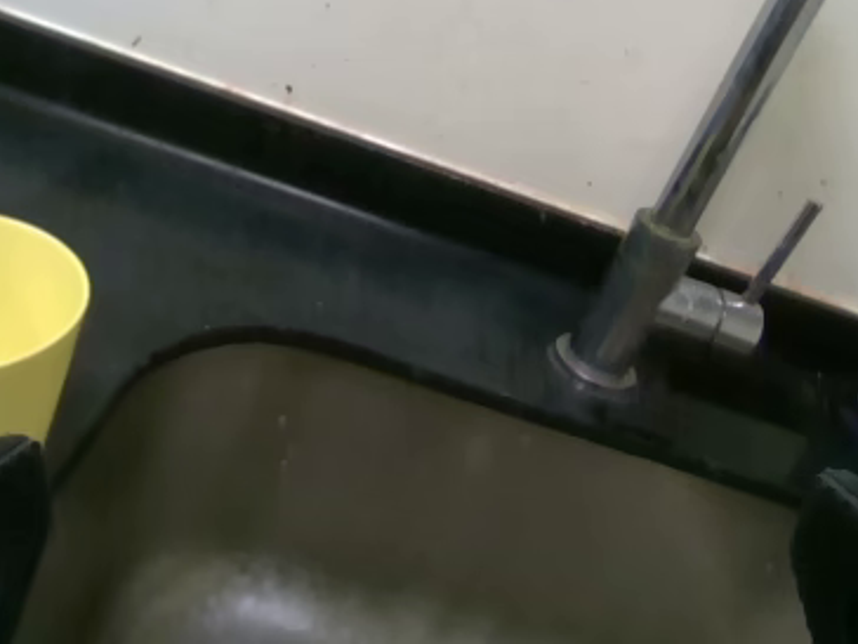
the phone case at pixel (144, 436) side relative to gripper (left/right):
No phone case visible.
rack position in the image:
Not in the image.
